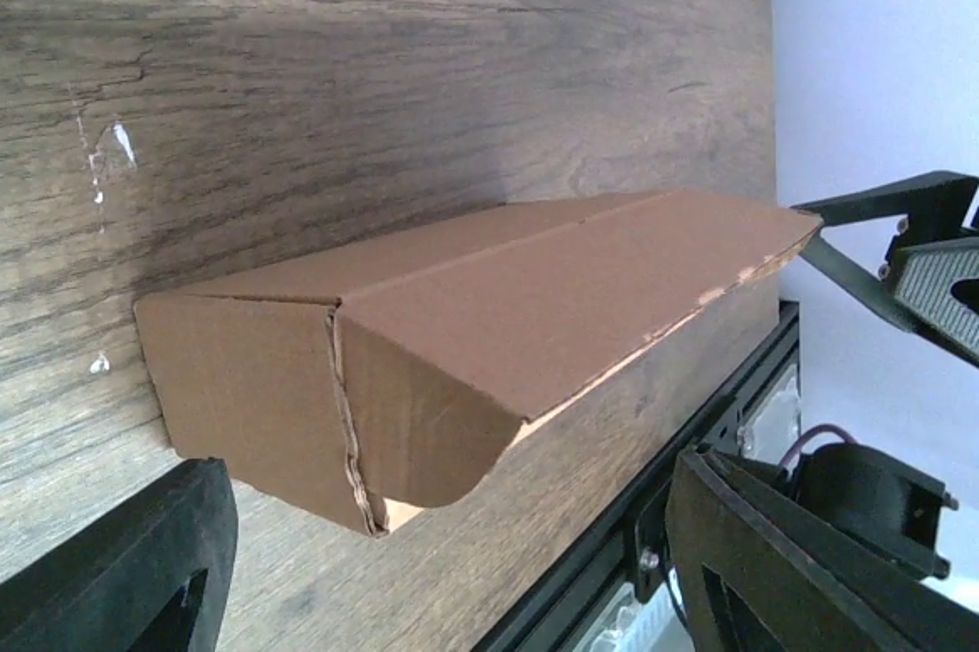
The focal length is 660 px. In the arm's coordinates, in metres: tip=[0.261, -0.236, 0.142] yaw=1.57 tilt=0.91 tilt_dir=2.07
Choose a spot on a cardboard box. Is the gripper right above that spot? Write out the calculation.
Cardboard box: at (361, 378)
Where the gripper would land: (97, 365)
Gap right in the picture ≈ 0.016 m
Gap up in the picture ≈ 0.008 m
Picture right, in the arm's axes = (cos(yaw), sin(yaw)) = (cos(1.57), sin(1.57)) = (0.001, 1.000)
Picture up, in the arm's axes = (-sin(yaw), cos(yaw)) = (-1.000, 0.001)
Move = gap right · picture right + gap up · picture up = 0.016 · (0.001, 1.000) + 0.008 · (-1.000, 0.001) = (-0.008, 0.016) m
Target = tip + move = (0.261, -0.236) + (-0.008, 0.016) = (0.253, -0.220) m
Distance to move = √((-0.008)² + 0.016²) = 0.018 m
Lined up (within 0.02 m)? 0.018 < 0.02, so yes
